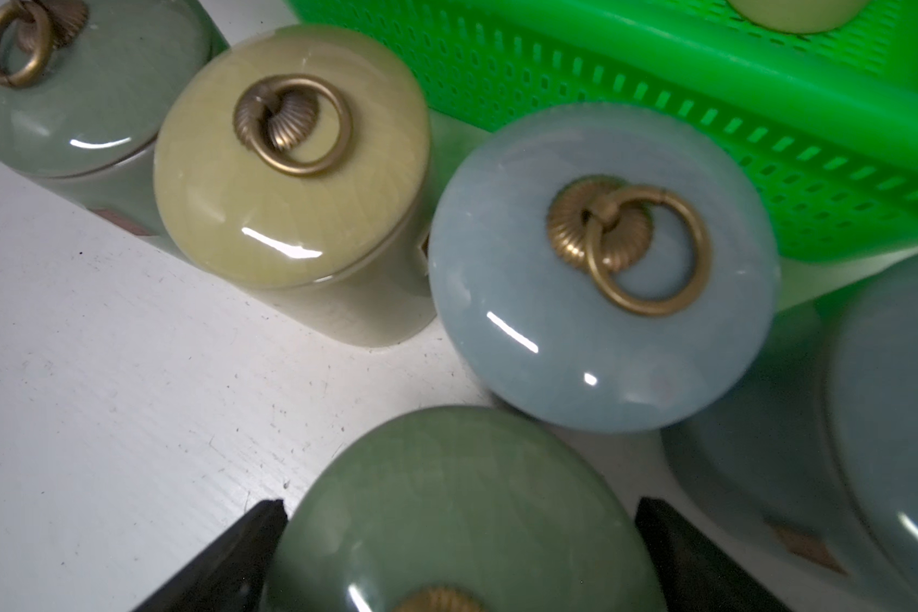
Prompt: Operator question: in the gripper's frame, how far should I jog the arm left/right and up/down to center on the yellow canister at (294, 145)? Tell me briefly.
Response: The gripper should go 1.6in left and 3.2in up.

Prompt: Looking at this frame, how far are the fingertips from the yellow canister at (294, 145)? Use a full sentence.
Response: The gap between the jaw tips and the yellow canister at (294, 145) is about 3.8in.

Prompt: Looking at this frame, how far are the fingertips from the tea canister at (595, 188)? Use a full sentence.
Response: The gap between the jaw tips and the tea canister at (595, 188) is about 3.2in.

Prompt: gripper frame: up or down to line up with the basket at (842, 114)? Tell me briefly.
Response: You'd move up.

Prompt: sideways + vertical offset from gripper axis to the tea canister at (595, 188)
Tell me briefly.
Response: You'd move 1.1in right and 2.9in up.

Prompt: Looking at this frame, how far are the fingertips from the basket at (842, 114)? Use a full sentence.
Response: The gap between the jaw tips and the basket at (842, 114) is about 5.3in.

